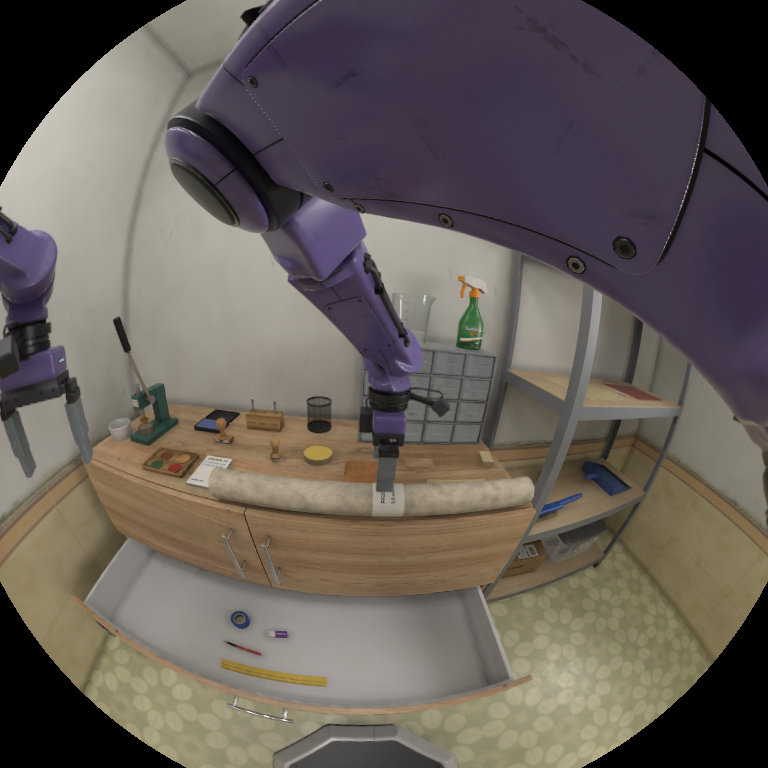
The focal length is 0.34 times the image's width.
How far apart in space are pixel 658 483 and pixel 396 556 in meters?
1.687

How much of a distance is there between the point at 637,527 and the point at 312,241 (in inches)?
83.09

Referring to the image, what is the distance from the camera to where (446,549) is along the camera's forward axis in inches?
19.53

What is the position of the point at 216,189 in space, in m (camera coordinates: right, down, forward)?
(-0.070, -0.081, 0.071)

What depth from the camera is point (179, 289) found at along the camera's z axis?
2.427ft

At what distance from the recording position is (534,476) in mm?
997

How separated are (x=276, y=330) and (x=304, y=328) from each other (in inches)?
3.98

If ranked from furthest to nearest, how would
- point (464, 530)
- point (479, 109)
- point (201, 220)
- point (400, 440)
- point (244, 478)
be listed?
point (201, 220) > point (464, 530) > point (244, 478) > point (400, 440) > point (479, 109)

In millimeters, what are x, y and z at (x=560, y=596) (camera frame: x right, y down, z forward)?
(906, 1091, 792)

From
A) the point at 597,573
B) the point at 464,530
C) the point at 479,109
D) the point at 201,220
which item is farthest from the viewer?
the point at 597,573

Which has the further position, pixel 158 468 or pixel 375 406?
pixel 158 468

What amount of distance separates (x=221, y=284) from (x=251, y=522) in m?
0.780

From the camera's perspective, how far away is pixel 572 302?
859 millimetres

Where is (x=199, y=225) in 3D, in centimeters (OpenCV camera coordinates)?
(-69.5, -59.7, 67.6)

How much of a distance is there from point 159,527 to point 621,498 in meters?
1.744

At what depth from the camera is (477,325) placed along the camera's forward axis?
2.437 feet

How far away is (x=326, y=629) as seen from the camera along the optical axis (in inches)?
20.97

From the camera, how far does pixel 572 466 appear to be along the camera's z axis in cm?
105.6

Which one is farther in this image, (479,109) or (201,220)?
(201,220)

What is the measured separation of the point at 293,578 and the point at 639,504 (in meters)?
1.546

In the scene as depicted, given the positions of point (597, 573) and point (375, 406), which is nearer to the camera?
point (375, 406)

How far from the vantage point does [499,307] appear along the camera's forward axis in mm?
852

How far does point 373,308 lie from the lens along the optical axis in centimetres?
24.6
